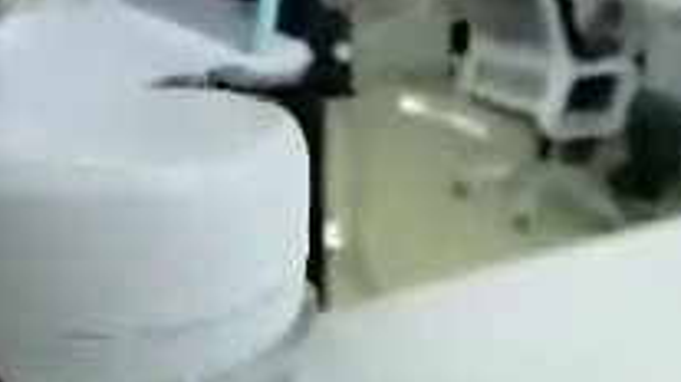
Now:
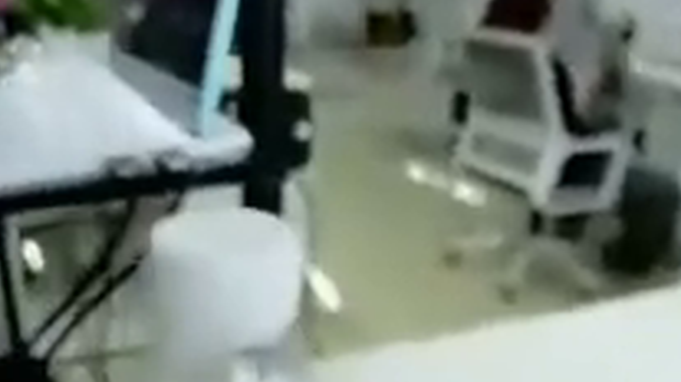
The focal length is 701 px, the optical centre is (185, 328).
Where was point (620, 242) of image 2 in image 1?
[628, 165]
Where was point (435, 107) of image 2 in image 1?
[432, 37]
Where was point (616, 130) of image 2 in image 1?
[620, 54]
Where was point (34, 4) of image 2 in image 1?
out of view
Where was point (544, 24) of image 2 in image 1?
out of view
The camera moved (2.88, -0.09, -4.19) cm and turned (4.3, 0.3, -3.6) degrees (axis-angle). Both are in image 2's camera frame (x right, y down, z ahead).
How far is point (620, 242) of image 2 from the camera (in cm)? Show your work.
Same point in image 1: (628, 165)
Lens distortion: too large to triangulate
Depth ≈ 222.3 cm
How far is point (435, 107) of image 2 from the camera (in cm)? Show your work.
Same point in image 1: (432, 37)
Lens distortion: too large to triangulate
Depth ≈ 457.5 cm
